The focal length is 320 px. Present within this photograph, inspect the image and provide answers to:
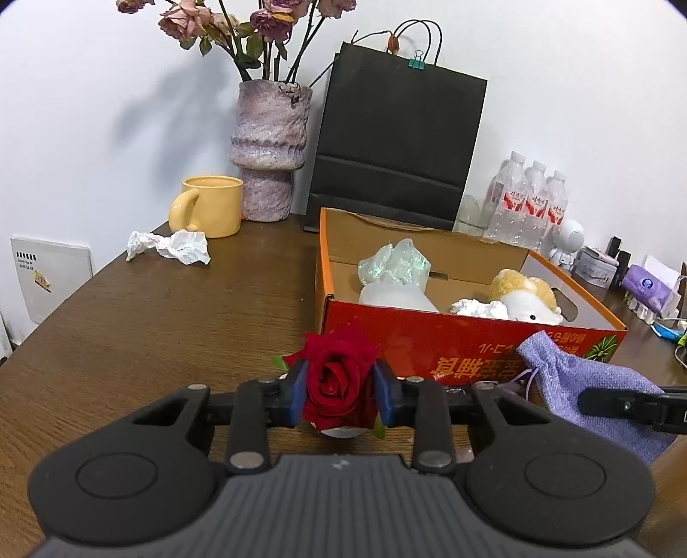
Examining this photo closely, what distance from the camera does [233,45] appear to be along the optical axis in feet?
1.223

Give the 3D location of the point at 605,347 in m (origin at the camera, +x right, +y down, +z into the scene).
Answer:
(0.277, 0.063, 0.248)

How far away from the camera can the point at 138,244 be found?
0.337m

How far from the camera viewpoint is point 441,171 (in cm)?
49.4

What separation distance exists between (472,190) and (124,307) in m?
0.650

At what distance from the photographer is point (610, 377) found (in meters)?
0.152

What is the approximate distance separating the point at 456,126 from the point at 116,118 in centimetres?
71.3

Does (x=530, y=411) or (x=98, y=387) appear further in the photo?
(x=98, y=387)

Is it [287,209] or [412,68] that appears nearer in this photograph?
[412,68]

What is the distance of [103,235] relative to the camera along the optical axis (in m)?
0.642

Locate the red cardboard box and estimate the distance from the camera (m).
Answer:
(472, 348), 0.223 m

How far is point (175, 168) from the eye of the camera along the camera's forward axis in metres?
0.586

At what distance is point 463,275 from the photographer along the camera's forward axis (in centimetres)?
45.5

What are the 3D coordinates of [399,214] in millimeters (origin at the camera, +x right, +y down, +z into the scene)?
(98, -123, 528)

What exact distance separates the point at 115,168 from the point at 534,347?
82.6 cm

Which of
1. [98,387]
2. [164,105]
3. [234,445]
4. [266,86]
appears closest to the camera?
[234,445]

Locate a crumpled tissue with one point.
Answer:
[170, 247]

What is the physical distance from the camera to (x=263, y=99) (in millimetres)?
426

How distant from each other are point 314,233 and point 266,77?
0.273 meters
